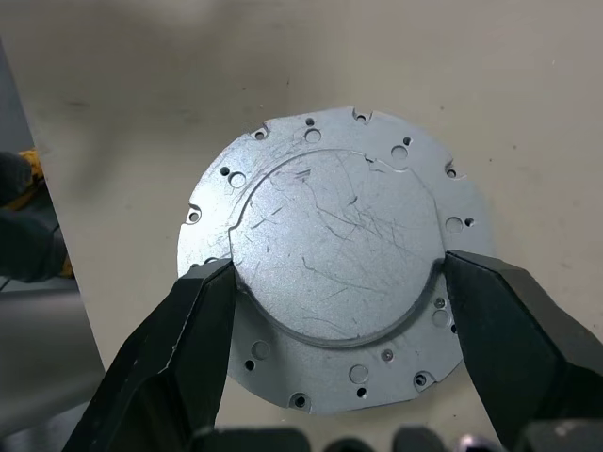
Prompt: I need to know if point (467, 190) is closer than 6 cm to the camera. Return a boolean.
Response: False

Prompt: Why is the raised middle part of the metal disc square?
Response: The raised middle part isn't square; it is roughly round.

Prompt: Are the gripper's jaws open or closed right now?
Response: Open, with jaws apart

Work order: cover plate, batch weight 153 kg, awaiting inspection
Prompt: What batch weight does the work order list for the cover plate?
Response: 153 kg

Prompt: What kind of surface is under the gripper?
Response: A plain beige, tabletop-like surface

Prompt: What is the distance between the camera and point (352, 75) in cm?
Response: 17.1

